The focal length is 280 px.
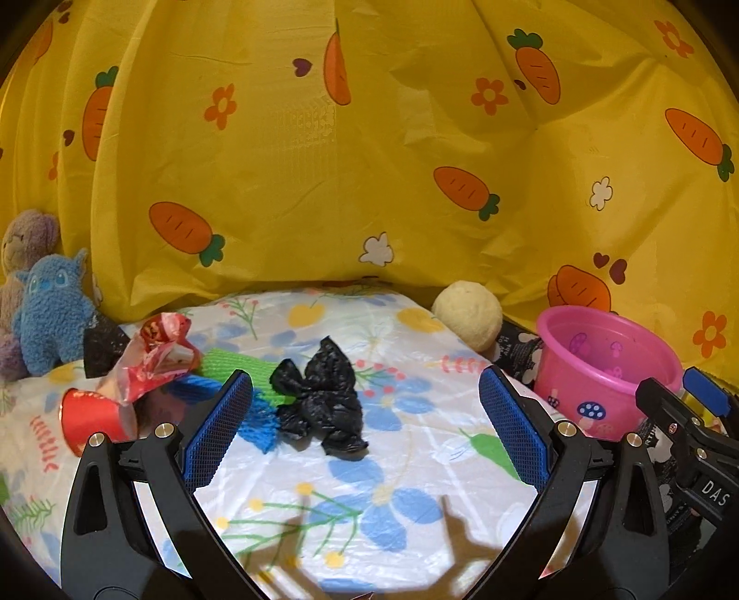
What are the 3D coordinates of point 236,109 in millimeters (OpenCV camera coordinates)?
(-205, -294, 341)

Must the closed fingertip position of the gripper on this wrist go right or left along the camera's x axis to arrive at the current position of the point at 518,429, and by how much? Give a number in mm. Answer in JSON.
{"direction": "right", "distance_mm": 49}

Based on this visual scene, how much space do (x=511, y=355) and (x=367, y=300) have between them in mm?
337

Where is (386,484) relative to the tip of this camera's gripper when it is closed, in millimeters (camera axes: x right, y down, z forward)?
(18, 123, 64)

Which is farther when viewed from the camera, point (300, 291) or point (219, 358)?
point (300, 291)

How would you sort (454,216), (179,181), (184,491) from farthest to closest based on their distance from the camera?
(454,216)
(179,181)
(184,491)

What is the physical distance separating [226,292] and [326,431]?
1.167 feet

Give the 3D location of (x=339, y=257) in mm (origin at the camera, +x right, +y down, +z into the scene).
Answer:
(-43, -60, 460)

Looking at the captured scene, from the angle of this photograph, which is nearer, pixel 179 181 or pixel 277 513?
pixel 277 513

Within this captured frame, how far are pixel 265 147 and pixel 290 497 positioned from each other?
43.4cm

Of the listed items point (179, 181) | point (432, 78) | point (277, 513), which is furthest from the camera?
point (432, 78)

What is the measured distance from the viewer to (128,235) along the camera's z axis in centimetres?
32.6

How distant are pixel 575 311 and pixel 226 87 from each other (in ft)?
2.225

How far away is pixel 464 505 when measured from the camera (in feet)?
0.552

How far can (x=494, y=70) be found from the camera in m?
0.376

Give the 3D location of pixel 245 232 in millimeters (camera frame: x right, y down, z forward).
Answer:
(-202, -104, 437)

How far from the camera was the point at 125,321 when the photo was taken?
364 millimetres

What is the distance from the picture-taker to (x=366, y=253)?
458 mm

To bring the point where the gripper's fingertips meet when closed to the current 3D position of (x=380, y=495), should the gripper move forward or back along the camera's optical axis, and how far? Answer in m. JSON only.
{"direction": "forward", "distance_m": 0.054}

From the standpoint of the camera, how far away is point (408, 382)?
1.040ft

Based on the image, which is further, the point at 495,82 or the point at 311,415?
the point at 495,82

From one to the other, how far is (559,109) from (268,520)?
0.775 m

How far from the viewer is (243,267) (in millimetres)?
467

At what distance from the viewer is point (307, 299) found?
0.482 metres

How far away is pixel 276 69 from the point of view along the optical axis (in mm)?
294

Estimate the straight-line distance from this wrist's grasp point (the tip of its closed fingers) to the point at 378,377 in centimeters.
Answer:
20.7

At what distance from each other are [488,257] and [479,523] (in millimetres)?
572
